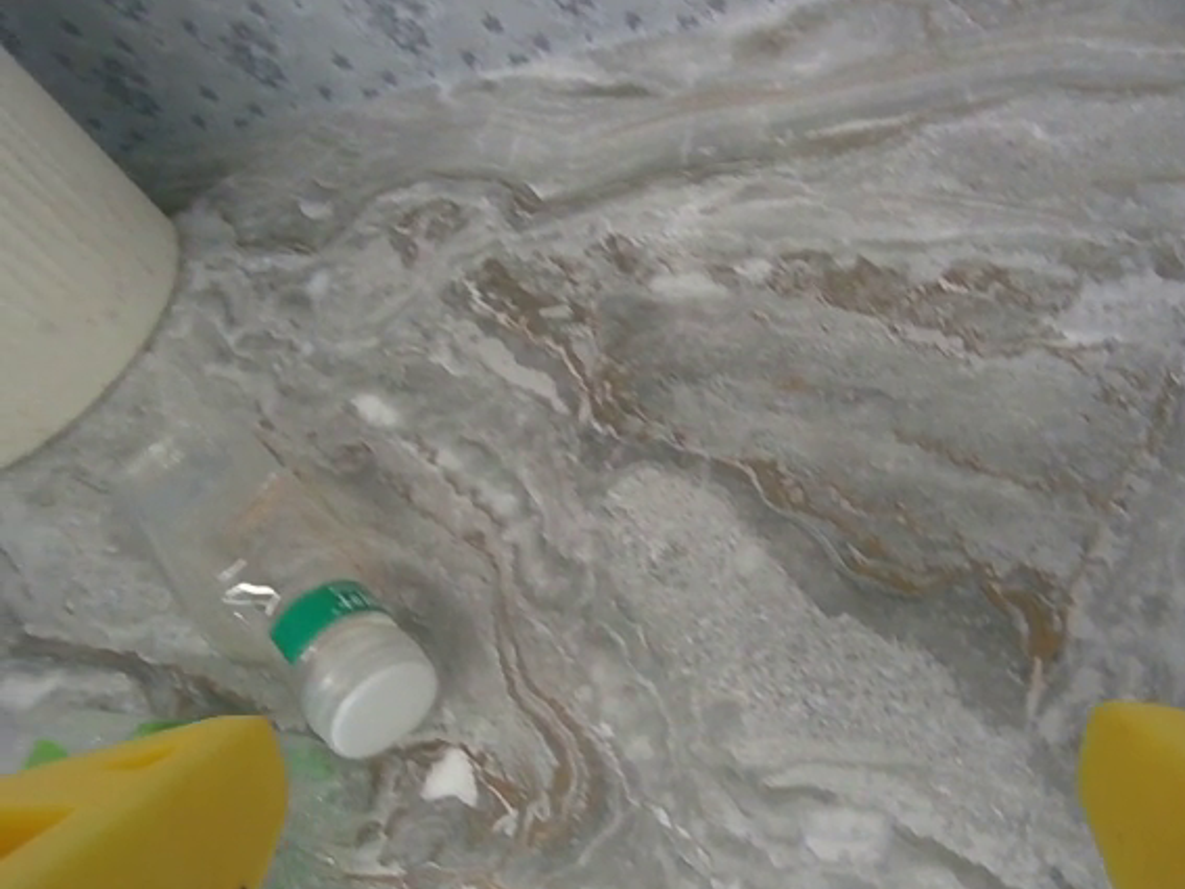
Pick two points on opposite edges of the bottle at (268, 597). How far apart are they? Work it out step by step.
Actual size ≈ 7.1 cm
Opposite edges: (212, 641), (348, 536)
Size in the image = √((348 - 212)² + (641 - 536)²) = 172 px
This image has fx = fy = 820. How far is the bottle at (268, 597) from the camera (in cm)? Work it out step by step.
Distance = focal length × actual size / size in the image = 820 × 7.1 / 172 = 33.8 cm
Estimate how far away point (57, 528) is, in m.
0.409
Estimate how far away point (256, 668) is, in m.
0.328
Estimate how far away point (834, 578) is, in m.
0.274
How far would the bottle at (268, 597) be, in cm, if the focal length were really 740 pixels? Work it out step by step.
Distance = focal length × actual size / size in the image = 740 × 7.1 / 172 = 30.5 cm
